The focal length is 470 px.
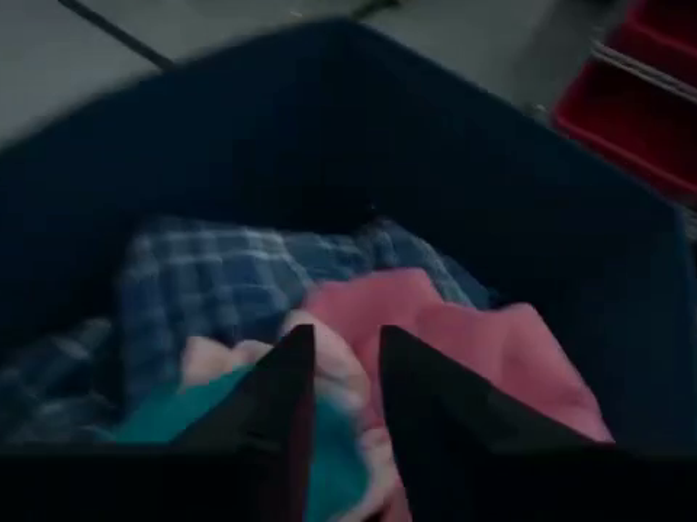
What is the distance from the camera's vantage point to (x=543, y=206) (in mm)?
335

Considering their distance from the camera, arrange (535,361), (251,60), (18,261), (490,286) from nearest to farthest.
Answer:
(18,261)
(535,361)
(251,60)
(490,286)

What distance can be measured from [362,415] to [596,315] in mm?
182

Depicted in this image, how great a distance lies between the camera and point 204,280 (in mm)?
257

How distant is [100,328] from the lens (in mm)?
244

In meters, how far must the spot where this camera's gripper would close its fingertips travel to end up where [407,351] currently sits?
0.023

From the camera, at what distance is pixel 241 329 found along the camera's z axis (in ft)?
0.795

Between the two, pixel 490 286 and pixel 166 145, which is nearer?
pixel 166 145

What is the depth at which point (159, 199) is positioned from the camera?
0.282 m

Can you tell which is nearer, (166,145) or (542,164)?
(166,145)

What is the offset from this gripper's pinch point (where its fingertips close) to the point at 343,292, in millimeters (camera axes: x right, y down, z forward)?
(-3, -2, 158)

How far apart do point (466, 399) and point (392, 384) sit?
0.023 m

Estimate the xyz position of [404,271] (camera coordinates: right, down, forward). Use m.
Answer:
(0.032, 0.006, 0.279)

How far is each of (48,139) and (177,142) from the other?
0.084m

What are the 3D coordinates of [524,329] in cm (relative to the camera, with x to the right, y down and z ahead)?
(9.4, 3.7, 26.1)

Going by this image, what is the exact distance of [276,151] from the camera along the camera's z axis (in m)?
0.365

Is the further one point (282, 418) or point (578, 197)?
point (578, 197)

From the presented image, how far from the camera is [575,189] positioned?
319mm

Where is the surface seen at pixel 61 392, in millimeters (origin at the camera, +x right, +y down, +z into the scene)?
(-143, 66, 220)

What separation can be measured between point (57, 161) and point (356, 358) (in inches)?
6.97

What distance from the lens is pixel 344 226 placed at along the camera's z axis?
1.365ft

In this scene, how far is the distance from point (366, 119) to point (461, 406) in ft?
1.069

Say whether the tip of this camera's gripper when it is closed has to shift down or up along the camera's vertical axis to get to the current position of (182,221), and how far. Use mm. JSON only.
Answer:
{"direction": "up", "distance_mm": 45}

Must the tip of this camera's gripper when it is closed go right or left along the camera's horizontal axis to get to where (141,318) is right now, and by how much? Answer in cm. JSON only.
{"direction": "left", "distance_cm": 11.0}

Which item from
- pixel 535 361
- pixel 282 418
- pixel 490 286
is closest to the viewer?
pixel 282 418

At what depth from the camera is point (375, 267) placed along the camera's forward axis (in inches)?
12.18

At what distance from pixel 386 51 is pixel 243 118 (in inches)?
4.45
